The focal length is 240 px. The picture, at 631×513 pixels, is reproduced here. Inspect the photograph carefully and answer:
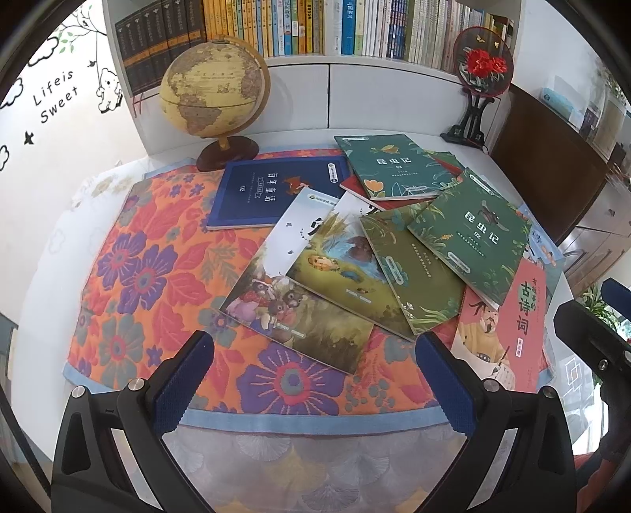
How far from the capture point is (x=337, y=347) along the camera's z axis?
0.804 ft

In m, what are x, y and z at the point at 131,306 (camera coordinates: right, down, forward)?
(-0.257, 0.060, 0.269)

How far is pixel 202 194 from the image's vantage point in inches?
14.95

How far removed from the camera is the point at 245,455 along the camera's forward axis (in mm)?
183

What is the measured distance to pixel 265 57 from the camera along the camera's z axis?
1.285 feet

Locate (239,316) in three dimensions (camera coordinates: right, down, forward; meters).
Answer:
(-0.084, 0.060, 0.263)

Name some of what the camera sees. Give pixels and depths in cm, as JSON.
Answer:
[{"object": "flowered cloth", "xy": [150, 276], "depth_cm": 29.5}, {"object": "globe", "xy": [213, 87], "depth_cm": 27.5}]

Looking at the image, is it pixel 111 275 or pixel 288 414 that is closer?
pixel 288 414

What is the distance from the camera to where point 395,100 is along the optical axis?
0.465 metres

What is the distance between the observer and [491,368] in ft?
0.709

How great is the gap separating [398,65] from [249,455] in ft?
2.362

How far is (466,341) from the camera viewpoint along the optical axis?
0.237 meters

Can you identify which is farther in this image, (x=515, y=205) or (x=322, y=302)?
(x=515, y=205)

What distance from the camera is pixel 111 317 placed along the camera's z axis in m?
0.257

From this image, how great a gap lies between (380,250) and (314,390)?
18.2 centimetres

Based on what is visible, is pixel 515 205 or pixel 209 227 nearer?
pixel 209 227

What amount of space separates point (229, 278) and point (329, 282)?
0.126 metres
